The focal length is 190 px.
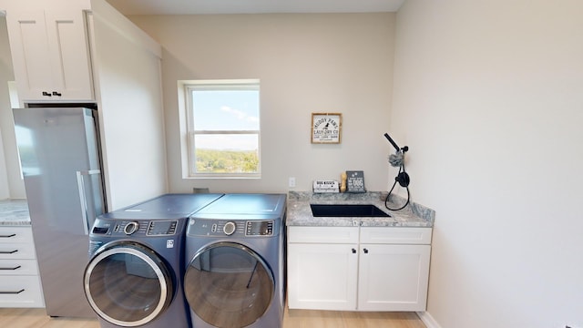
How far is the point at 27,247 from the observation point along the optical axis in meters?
1.54

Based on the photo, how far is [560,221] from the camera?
77 centimetres

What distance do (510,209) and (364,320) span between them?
1345mm

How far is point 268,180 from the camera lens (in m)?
2.15

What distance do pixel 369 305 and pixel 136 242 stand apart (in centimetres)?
180

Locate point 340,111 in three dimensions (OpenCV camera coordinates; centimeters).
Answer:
(53, -57, 205)

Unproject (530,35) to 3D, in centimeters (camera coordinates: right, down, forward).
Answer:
(109, -58, 87)

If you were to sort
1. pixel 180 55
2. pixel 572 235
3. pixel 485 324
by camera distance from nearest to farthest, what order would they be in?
1. pixel 572 235
2. pixel 485 324
3. pixel 180 55

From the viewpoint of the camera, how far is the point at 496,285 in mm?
1024

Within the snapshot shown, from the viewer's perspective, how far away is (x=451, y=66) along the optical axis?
1.29 metres

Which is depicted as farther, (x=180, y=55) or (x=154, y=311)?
(x=180, y=55)

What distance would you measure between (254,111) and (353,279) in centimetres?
194

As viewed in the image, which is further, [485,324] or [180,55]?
[180,55]

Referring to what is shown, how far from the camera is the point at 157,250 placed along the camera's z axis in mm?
1244

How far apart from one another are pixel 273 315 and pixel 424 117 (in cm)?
188

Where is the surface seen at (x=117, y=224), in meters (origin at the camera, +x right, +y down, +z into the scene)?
(-1.19, 0.41, 1.30)

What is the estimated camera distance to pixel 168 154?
216 cm

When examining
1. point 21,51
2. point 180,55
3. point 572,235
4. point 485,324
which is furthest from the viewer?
point 180,55

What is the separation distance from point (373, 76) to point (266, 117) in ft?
4.00

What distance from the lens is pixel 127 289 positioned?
130 centimetres

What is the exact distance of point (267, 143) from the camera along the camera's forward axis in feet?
6.89

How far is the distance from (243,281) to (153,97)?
6.46 feet

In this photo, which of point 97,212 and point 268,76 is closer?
point 97,212
